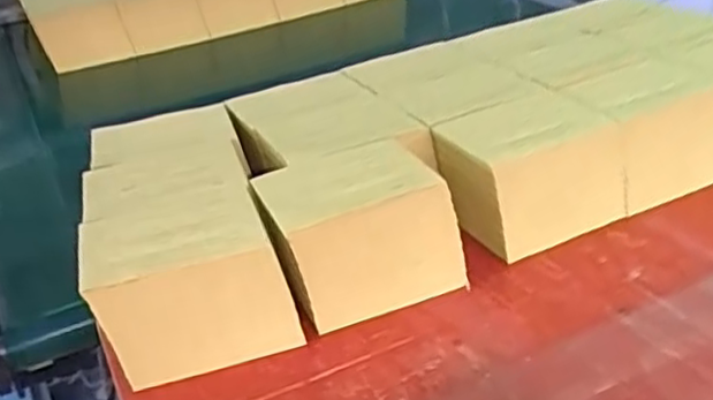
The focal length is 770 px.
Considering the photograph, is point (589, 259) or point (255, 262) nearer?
point (255, 262)

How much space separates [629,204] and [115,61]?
41.83 inches

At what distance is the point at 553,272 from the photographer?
772 millimetres

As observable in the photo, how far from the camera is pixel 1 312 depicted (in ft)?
2.73

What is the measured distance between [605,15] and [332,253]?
2.074 feet

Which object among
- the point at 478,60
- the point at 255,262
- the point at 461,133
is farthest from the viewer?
the point at 478,60

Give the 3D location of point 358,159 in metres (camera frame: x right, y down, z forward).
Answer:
(0.002, -0.040, 0.767)

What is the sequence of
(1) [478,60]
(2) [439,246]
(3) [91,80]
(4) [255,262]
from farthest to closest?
1. (3) [91,80]
2. (1) [478,60]
3. (2) [439,246]
4. (4) [255,262]

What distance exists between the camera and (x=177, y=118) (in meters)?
0.93

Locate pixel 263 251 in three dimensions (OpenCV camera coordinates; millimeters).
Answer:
(-80, 44, 658)

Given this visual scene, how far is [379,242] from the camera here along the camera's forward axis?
28.25 inches

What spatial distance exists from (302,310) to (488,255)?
205 mm

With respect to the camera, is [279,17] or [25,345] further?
[279,17]

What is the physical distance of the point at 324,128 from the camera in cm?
85.1

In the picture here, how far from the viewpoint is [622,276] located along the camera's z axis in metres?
0.76

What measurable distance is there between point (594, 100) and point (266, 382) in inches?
18.63

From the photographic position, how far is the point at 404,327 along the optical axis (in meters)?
0.72

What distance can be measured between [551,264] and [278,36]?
1.08 m

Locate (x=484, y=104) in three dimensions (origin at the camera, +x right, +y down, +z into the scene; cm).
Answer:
(14.4, -10.8, 87.1)

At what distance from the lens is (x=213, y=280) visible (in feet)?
2.15

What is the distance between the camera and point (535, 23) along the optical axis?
42.66 inches

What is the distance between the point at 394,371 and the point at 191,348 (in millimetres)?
180

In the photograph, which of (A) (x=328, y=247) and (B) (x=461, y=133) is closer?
(A) (x=328, y=247)
